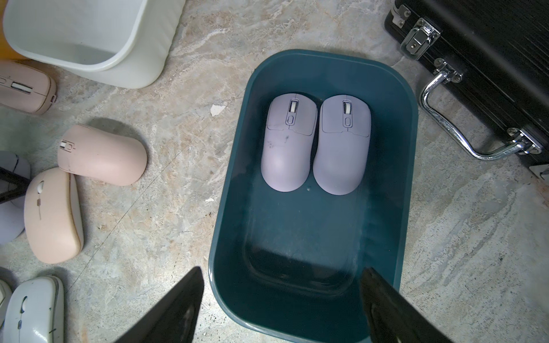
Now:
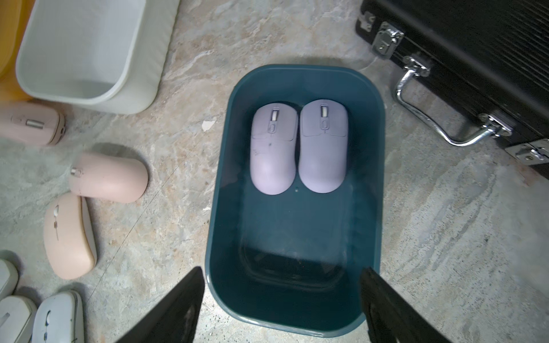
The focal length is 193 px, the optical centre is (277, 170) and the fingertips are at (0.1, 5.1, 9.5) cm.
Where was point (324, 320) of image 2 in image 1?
[330, 332]
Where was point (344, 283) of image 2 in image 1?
[353, 292]
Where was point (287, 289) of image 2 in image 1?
[292, 294]
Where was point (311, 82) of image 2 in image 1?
[336, 74]
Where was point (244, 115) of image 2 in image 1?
[259, 102]
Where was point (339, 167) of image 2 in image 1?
[358, 168]
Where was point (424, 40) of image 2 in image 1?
[462, 42]
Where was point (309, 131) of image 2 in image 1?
[329, 128]
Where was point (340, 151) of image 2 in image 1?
[361, 152]
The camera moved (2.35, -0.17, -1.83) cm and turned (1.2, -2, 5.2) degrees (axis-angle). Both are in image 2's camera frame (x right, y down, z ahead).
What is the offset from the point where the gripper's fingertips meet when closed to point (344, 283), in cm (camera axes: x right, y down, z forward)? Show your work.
Match in image 1: (353, 292)
Lens distortion: small
With the camera's turn undone = (353, 292) rotated by (-1.2, 2, -5.2) degrees = (373, 292)
Shift in x = 373 - 344 = 29 px
Pixels from centre = 373 - 277 = 96 px
Depth = (focal length · move right - pixels from centre · move ahead) / shift = (193 · 2.35 - 96 · (-1.83)) / 29 = (453.55 - (-175.68)) / 29 = 629.23 / 29 = 21.7 cm
Right of the camera ≈ 7.6 cm
Down from the camera ≈ 11.9 cm
From the fingertips = (right, down, depth) - fingertips = (7.6, 11.9, 21.7) - (0.1, 5.1, 9.5) = (7.5, 6.8, 12.2) cm
Between the fingers? no
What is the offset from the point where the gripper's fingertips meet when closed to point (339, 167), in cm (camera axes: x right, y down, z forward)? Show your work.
Match in image 1: (358, 168)
Lens distortion: small
With the camera's turn undone = (358, 168) rotated by (-1.2, 2, -5.2) degrees = (366, 164)
Shift in x = 366 - 339 = 27 px
Pixels from centre = 366 - 277 = 89 px
Depth = (focal length · move right - pixels from centre · move ahead) / shift = (193 · 2.35 - 89 · (-1.83)) / 27 = (453.55 - (-162.87)) / 27 = 616.42 / 27 = 22.8 cm
Right of the camera = (x - centre x) · depth / focal length = (339 - 277) · 22.8 / 193 = 7.3 cm
Down from the camera = (y - centre y) · depth / focal length = (167 - 170) · 22.8 / 193 = -0.4 cm
From the fingertips = (right, down, depth) - fingertips = (7.3, -0.4, 22.8) - (0.1, 5.1, 9.5) = (7.2, -5.5, 13.3) cm
Between the fingers? no
